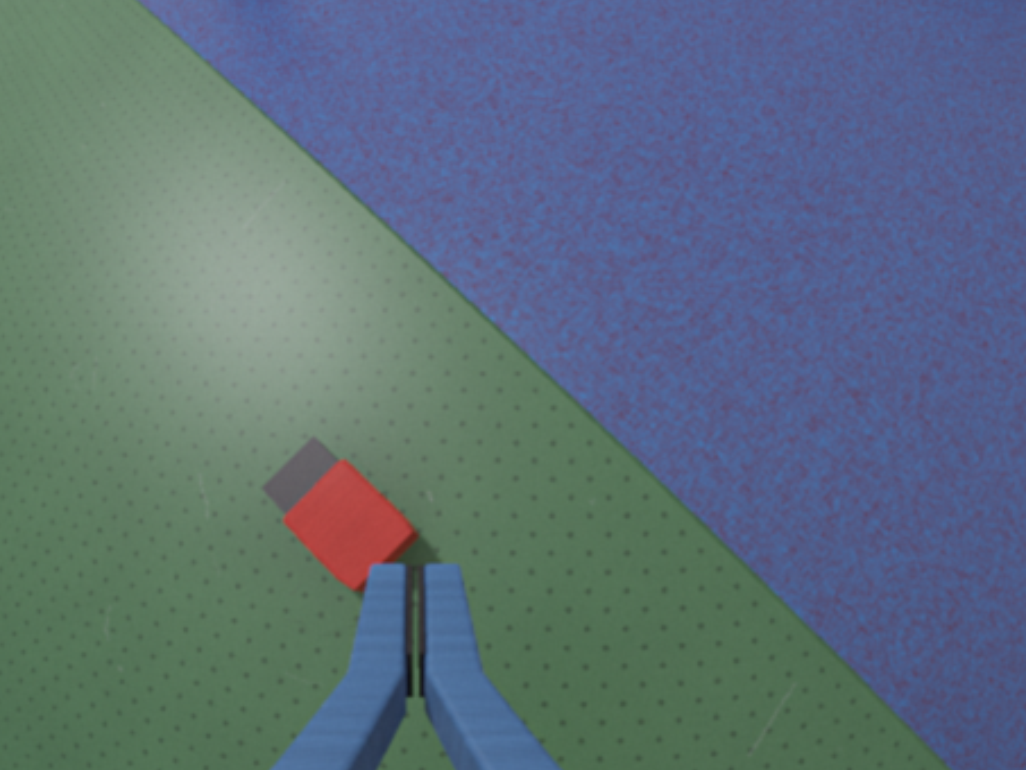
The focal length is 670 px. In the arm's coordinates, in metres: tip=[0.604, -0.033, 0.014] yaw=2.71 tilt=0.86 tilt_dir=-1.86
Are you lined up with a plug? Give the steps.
Plug: at (338, 515)
Going straight down, the gripper lands at: (470, 599)
Error right in the image ≈ -0.037 m
Error up in the image ≈ 0.025 m
Image right, in the arm's axes = (cos(yaw), sin(yaw)) = (cos(2.71), sin(2.71)) = (-0.908, 0.418)
Image up, in the arm's axes = (-sin(yaw), cos(yaw)) = (-0.418, -0.908)
Move = error right × image right + error up × image up = -0.037 × (-0.908, 0.418) + 0.025 × (-0.418, -0.908) = (0.023, -0.038) m
New position = tip + move = (0.604, -0.033) + (0.023, -0.038) = (0.627, -0.071) m
Length of the move = √(0.023² + (-0.038)²) = 0.044 m
Lined up (within 0.02 m)? 0.044 ≥ 0.02, so no
